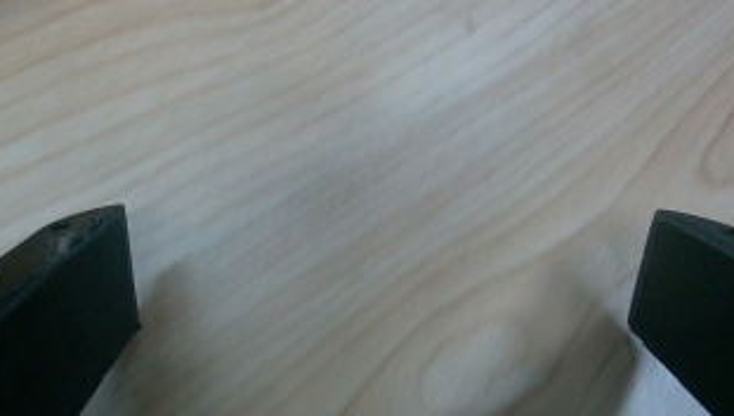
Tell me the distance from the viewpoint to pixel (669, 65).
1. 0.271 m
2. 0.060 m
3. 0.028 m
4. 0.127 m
4
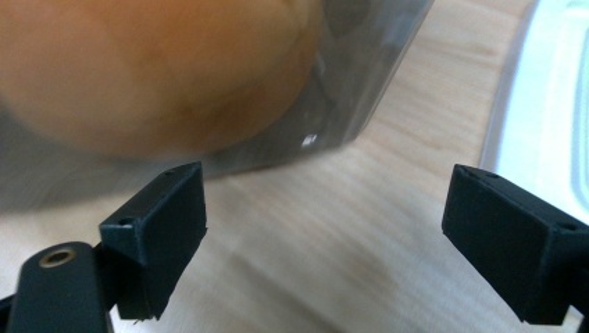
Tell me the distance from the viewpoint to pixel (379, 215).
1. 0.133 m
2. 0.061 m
1
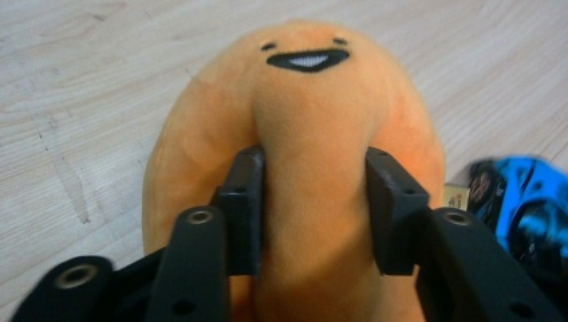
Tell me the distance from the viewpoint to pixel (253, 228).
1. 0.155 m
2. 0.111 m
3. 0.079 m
3
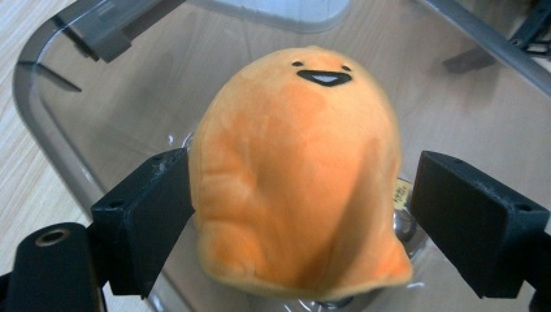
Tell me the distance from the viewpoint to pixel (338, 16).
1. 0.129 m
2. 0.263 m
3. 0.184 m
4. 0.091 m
2
